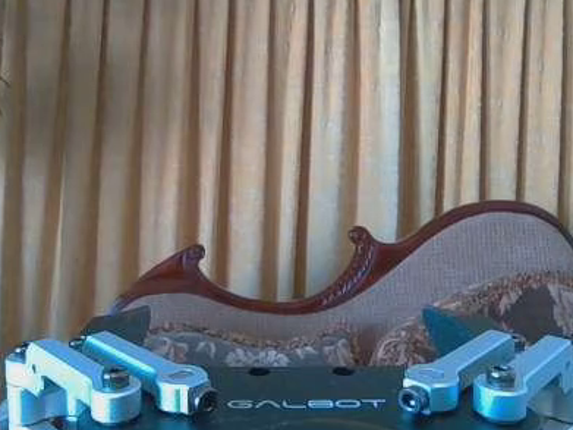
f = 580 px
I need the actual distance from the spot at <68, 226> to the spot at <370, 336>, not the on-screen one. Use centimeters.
135.3 centimeters
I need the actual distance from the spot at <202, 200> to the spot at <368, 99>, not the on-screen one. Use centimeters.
84.0 centimeters
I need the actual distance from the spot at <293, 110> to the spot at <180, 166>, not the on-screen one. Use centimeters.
53.9 centimeters
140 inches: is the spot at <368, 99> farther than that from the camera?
No
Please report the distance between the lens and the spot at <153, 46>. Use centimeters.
I'd say 241.1 centimeters.
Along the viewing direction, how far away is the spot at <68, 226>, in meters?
Depth: 2.418 meters.
